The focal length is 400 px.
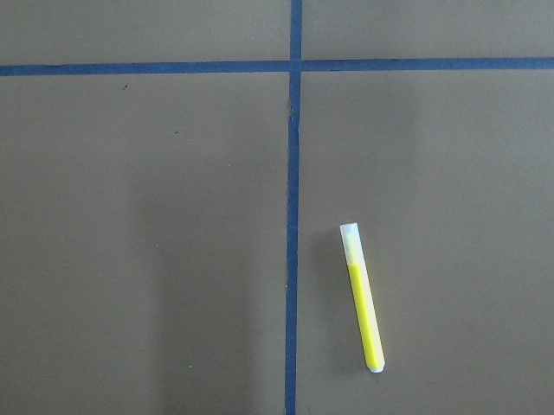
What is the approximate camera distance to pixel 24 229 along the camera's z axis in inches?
15.05

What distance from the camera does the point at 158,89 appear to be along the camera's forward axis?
0.372 m

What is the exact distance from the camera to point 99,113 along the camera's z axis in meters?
0.376

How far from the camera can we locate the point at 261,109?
0.365 m

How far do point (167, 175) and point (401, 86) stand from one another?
227 mm

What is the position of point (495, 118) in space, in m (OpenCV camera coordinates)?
(0.191, -0.078, 0.351)

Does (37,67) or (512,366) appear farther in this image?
(37,67)

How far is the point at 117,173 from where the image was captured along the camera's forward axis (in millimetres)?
375

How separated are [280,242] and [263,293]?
4.9 centimetres

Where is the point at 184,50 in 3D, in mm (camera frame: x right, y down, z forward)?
(-86, -144, 370)

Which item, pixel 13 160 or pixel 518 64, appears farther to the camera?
pixel 13 160

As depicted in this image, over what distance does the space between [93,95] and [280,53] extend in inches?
7.08

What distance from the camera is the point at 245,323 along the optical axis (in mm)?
367

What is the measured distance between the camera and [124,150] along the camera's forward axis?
0.375 meters

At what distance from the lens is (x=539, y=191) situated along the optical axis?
348 mm

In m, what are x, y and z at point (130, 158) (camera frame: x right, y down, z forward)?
(-0.138, -0.045, 0.374)

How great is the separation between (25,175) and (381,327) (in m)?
0.362

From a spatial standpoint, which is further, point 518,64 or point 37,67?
point 37,67

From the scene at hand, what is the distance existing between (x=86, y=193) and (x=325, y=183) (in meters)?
0.225

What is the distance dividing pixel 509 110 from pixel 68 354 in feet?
1.513

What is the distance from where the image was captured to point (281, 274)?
0.365m
